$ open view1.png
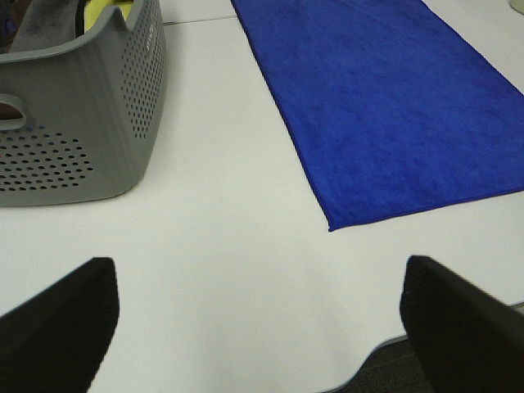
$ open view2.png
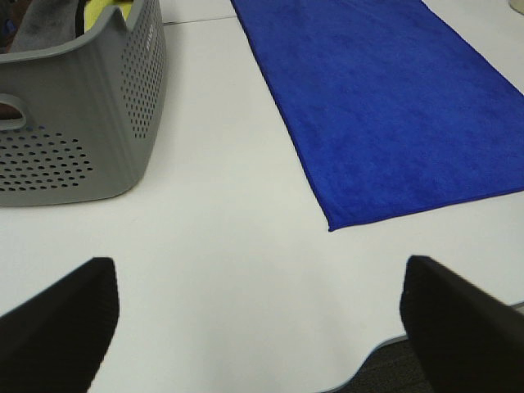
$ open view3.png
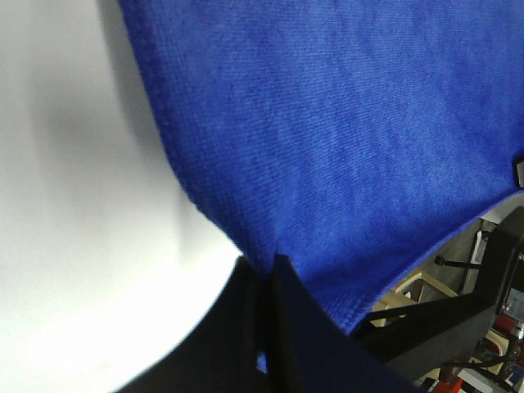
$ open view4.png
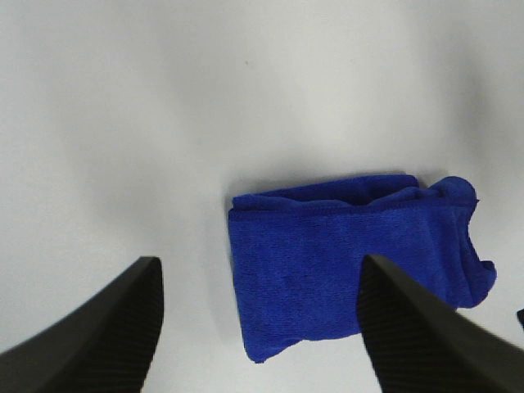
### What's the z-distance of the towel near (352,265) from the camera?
~26.4 centimeters.

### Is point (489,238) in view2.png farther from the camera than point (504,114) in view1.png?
No.

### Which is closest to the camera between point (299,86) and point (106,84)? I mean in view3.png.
Point (106,84).

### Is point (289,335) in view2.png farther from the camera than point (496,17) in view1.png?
No.

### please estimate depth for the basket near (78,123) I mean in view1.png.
~35.8 centimeters.

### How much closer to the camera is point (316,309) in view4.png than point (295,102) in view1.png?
30.0 centimeters.

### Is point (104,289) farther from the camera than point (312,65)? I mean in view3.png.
No.

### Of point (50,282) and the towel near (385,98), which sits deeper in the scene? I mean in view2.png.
The towel near (385,98).

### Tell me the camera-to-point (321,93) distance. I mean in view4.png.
~30.9 centimeters.

